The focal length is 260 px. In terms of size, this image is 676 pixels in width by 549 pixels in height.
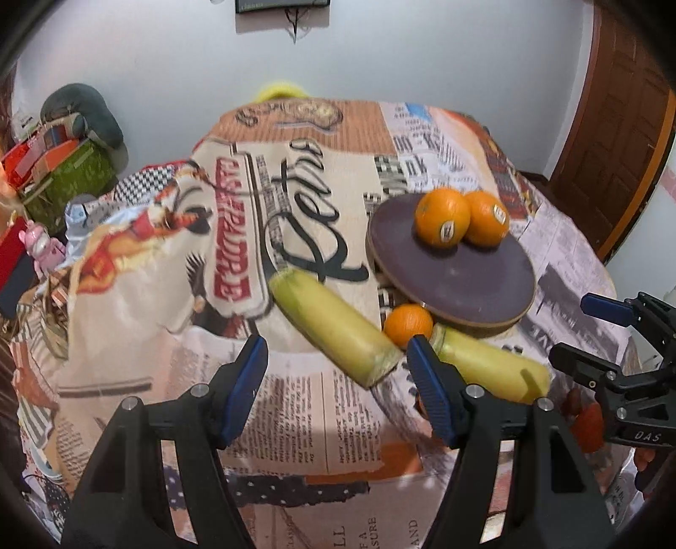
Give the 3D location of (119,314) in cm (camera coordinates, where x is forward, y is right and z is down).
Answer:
(17.1, -19.9, 3.8)

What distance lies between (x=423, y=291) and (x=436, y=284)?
0.024 m

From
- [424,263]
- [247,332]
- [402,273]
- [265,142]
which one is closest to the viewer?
[247,332]

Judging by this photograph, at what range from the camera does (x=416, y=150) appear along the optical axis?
0.407 meters

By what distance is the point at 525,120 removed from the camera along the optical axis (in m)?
1.222

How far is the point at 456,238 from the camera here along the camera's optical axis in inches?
9.02

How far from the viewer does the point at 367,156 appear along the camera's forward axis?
39.5cm

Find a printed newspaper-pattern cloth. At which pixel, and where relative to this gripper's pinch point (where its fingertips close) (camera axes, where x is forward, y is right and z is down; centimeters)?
(295, 421), offset (2.1, -2.8, 6.5)

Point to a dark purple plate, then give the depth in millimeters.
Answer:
(460, 278), 238 millimeters

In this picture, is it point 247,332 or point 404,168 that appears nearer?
point 247,332

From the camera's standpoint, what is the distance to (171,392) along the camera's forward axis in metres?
0.145

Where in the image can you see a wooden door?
(625,126)

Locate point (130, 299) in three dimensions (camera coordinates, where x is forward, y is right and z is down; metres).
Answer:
(0.178, -0.188, 0.025)

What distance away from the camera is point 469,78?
3.304 ft

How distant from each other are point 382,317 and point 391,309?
11mm

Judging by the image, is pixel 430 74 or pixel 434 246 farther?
pixel 430 74

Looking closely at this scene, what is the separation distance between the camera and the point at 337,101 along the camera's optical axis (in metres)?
0.502

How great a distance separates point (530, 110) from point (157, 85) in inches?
87.80

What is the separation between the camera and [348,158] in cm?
38.6

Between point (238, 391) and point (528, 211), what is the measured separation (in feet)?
1.473
